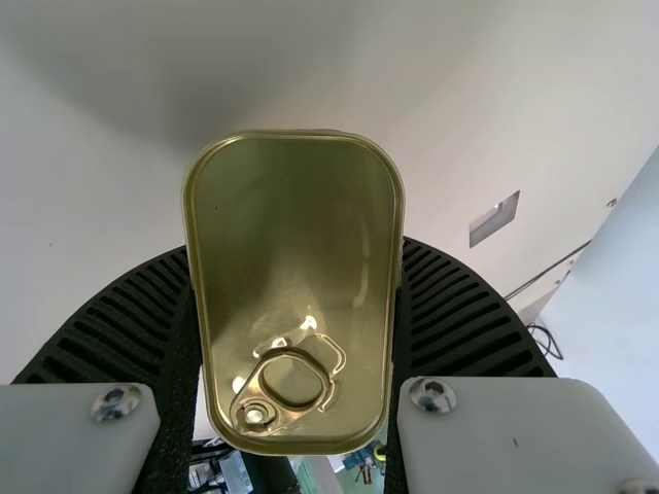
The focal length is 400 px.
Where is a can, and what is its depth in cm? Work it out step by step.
Position in the image: (293, 211)
Edge pixels: (195, 292), (394, 292)
Size in pixels = 394 - 195 = 199 px
Physical size ≈ 5.3 cm
Depth = focal length × physical size / size in pixels = 400 × 5.3 / 199 = 10.7 cm
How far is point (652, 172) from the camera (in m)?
0.556
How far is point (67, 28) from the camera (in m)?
0.098
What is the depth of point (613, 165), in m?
0.425
